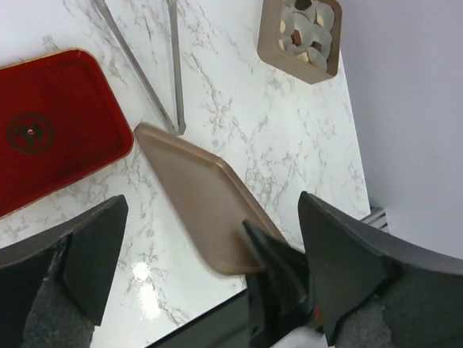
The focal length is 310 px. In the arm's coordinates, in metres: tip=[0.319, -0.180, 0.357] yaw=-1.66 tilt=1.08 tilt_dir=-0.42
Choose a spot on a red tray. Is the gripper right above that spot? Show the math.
Red tray: pixel (40, 122)
Spot straight below the gripper: (85, 195)
Gap right in the picture: about -0.063 m
Gap up in the picture: about 0.097 m
Picture right, in the arm's axes = (cos(yaw), sin(yaw)) = (cos(-1.66), sin(-1.66)) = (-0.089, -0.996)
Picture up, in the arm's axes = (-sin(yaw), cos(yaw)) = (0.996, -0.089)
Move = gap right * picture right + gap up * picture up = -0.063 * (-0.089, -0.996) + 0.097 * (0.996, -0.089) = (0.102, 0.054) m
Goal = tip + move = (0.319, -0.180) + (0.102, 0.054) = (0.421, -0.126) m
Distance to move = sqrt(0.102^2 + 0.054^2) = 0.115 m
Lined up (within 0.02 m)? 0.115 >= 0.02, so no
